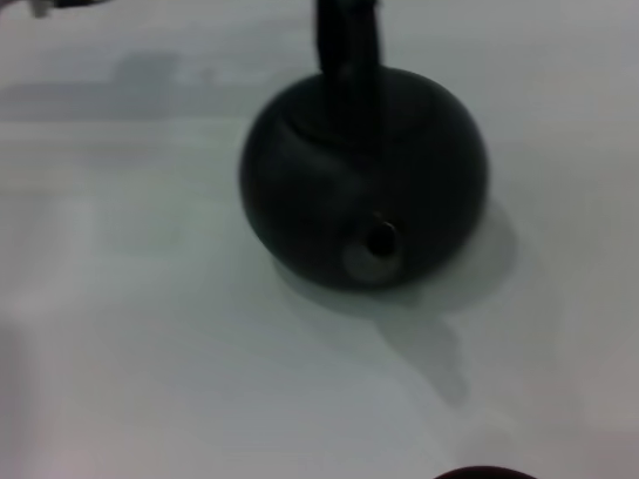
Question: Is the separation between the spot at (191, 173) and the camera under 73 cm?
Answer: yep

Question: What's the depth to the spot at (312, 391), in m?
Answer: 0.337 m

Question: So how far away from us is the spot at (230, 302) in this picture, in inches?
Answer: 15.1 in

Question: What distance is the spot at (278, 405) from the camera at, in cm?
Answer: 33.2 cm

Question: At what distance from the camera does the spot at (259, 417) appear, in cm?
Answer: 32.8 cm

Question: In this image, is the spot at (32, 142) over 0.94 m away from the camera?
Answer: nope

